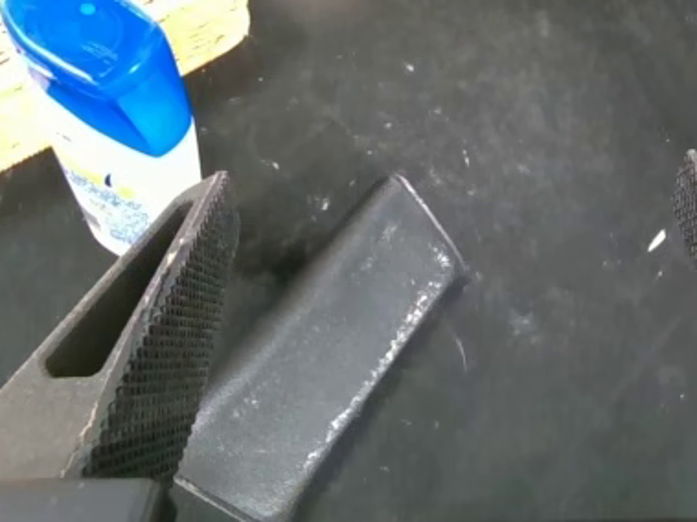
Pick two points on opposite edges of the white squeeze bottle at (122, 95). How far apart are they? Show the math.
Actual span ≈ 4.7 cm
Opposite edges: (46, 125), (178, 74)
Span in the image = √((178 - 46)² + (125 - 74)²) = 142 px
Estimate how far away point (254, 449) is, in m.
0.255
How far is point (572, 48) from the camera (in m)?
0.459
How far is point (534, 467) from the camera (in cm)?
32.5
